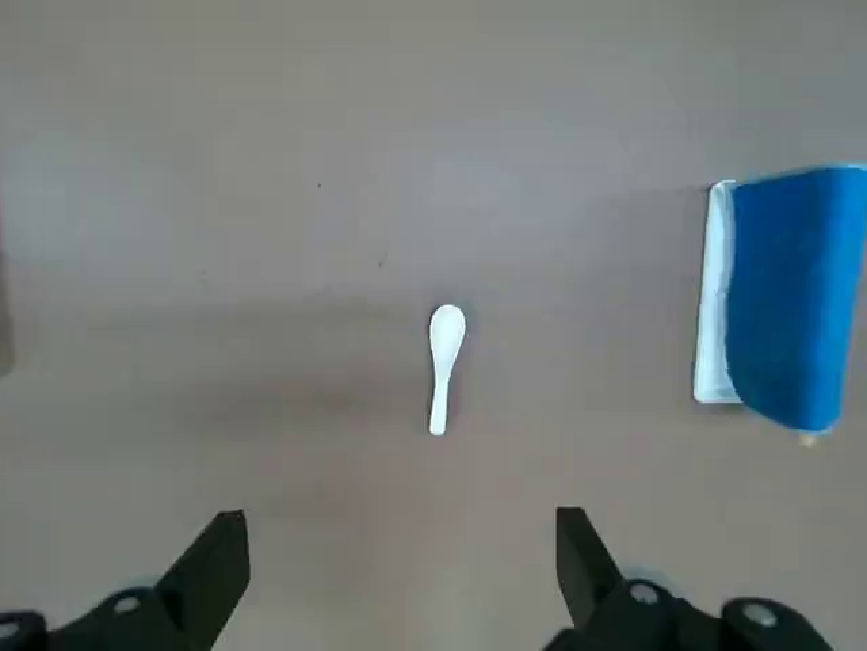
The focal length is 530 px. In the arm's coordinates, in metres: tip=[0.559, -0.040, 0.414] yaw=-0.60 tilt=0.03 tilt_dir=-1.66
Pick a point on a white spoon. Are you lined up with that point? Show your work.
White spoon: at (447, 322)
Spot straight below the gripper: (422, 324)
Gap right in the picture ≈ 0.026 m
Gap up in the picture ≈ 0.004 m
Picture right, in the arm's axes = (cos(yaw), sin(yaw)) = (cos(-0.60), sin(-0.60)) = (0.825, -0.565)
Picture up, in the arm's axes = (-sin(yaw), cos(yaw)) = (0.565, 0.825)
Move = gap right × picture right + gap up × picture up = 0.026 × (0.825, -0.565) + 0.004 × (0.565, 0.825) = (0.024, -0.011) m
Goal = tip + move = (0.559, -0.040) + (0.024, -0.011) = (0.583, -0.051) m
Length of the move = √(0.024² + (-0.011)²) = 0.026 m
Lined up (within 0.02 m)? 0.026 ≥ 0.02, so no
